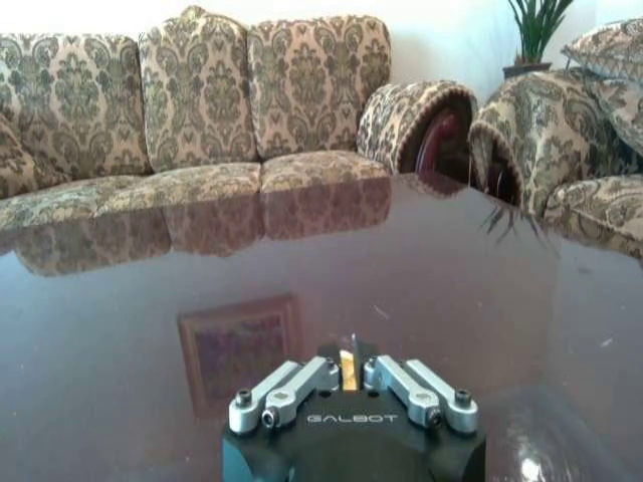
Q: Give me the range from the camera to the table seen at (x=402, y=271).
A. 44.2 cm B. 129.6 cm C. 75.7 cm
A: A
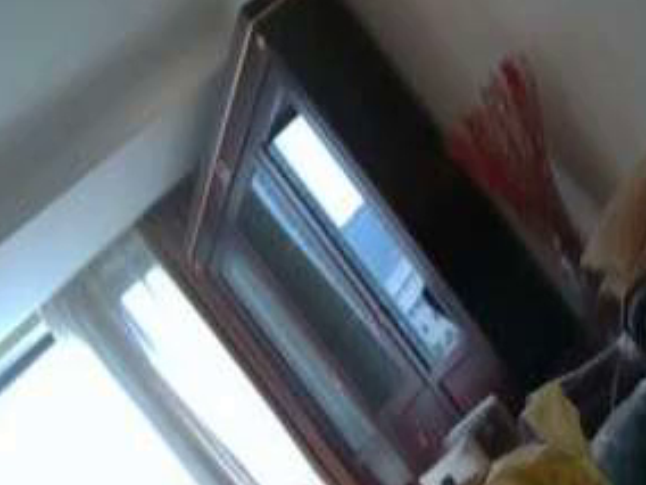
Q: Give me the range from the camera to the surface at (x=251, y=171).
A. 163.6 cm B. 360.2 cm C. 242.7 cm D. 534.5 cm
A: B
